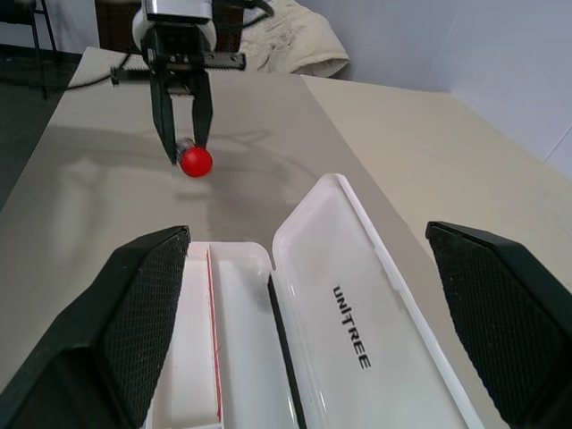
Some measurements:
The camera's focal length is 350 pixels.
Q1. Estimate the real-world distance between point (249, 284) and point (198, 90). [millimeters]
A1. The actual distance between point (249, 284) and point (198, 90) is close to 163 millimeters.

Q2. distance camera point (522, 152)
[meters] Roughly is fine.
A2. Point (522, 152) lies at roughly 0.65 meters from the camera.

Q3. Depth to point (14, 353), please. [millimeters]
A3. Looking through the camera, point (14, 353) is about 213 millimeters away.

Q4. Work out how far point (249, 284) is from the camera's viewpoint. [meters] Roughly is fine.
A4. Seen from the camera, point (249, 284) lies at a depth of 0.29 meters.

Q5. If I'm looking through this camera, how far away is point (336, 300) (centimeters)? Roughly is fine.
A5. The estimated depth of point (336, 300) from the camera is 23 centimeters.

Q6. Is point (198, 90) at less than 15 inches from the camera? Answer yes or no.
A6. yes

